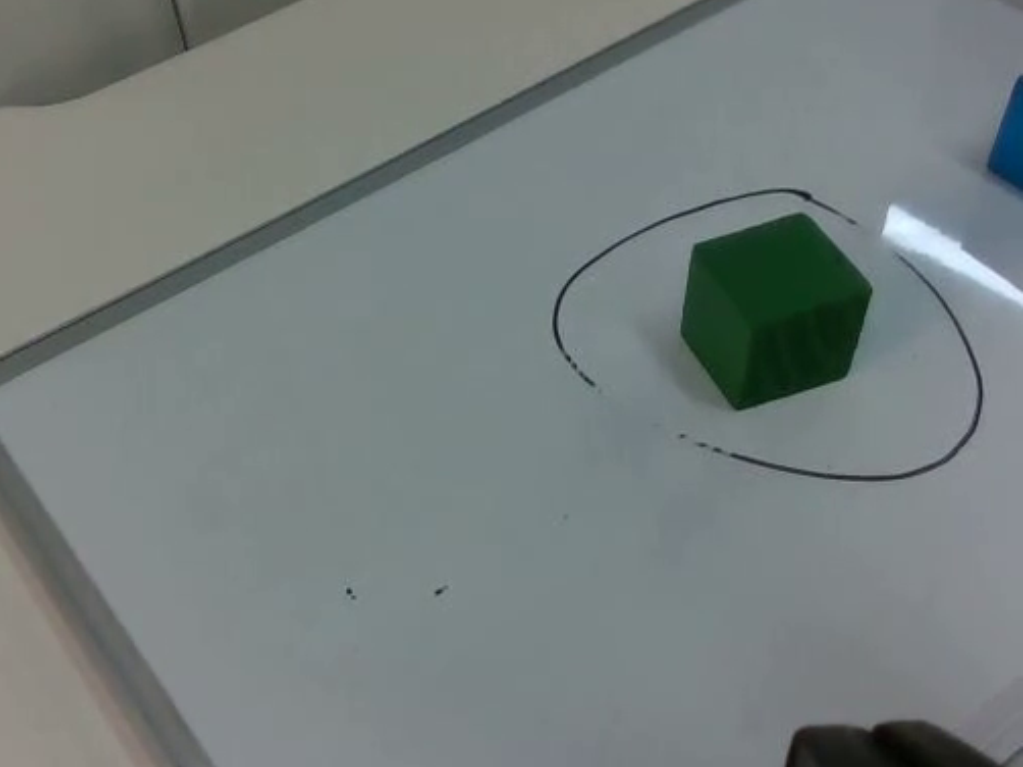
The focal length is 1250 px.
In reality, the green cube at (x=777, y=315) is 7.4 centimetres wide.
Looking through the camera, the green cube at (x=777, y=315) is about 46.3 centimetres away.
